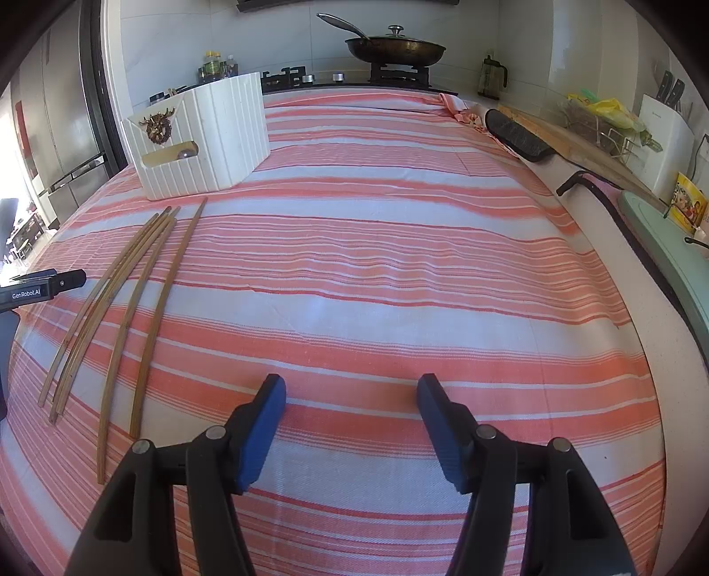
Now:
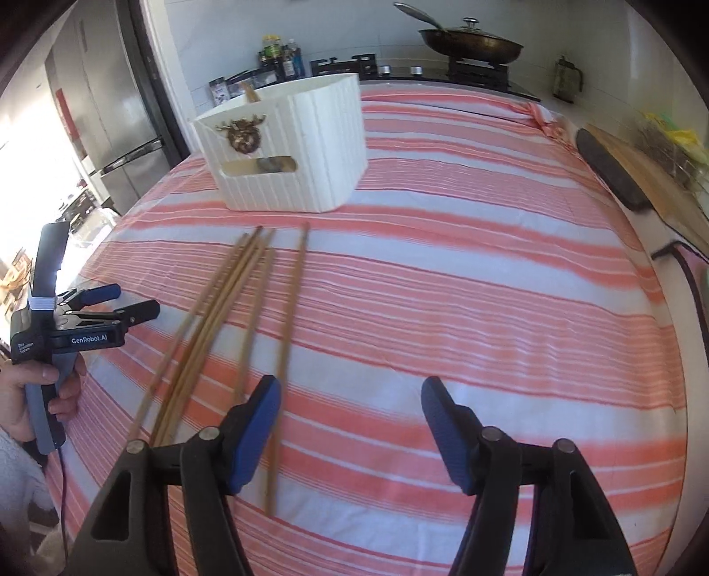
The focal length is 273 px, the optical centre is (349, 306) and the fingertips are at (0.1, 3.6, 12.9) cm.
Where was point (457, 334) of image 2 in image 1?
[320, 258]
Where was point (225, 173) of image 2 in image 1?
[145, 164]
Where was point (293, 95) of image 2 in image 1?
[195, 88]
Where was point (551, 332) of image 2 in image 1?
[430, 253]
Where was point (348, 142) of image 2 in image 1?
[245, 128]
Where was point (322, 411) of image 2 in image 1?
[187, 332]
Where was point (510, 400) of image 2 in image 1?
[377, 310]
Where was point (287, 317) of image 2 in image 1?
[173, 265]
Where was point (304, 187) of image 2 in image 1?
[205, 168]
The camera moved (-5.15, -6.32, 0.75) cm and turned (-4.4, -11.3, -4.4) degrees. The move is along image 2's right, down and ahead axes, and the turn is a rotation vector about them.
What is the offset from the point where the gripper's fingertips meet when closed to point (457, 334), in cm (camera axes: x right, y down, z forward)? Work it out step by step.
Same point in image 1: (320, 258)
Lens distortion: small
Without the rotation = (320, 258) rotated by (4.4, 11.3, 4.4) degrees = (379, 236)
Disparity in y = 236 − 334 = -98 px
Pixels from centre = 236 − 306 = -70 px
Depth = (focal length × move down − pixels from centre × move ahead) / disparity = (273 × (-6.32) − (-70) × 0.75) / (-98) = (-1725.36 − (-52.5)) / (-98) = -1672.86 / (-98) = 17.1 cm
Right of the camera ≈ 7.2 cm
Down from the camera ≈ 1.9 cm
Offset = (right, down, depth) − fingertips = (7.2, 1.9, 17.1) − (0.1, 3.6, 12.9) = (7.1, -1.7, 4.2) cm
Is that point where the fingertips would close? no
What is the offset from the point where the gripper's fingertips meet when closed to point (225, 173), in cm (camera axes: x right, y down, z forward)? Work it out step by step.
Same point in image 1: (145, 164)
Lens distortion: too large to triangulate
Depth ≈ 24.7 cm
Right of the camera ≈ -13.5 cm
Down from the camera ≈ -14.4 cm
Offset = (right, down, depth) − fingertips = (-13.5, -14.4, 24.7) − (0.1, 3.6, 12.9) = (-13.6, -18.0, 11.8) cm
Is that point where the fingertips would close? no
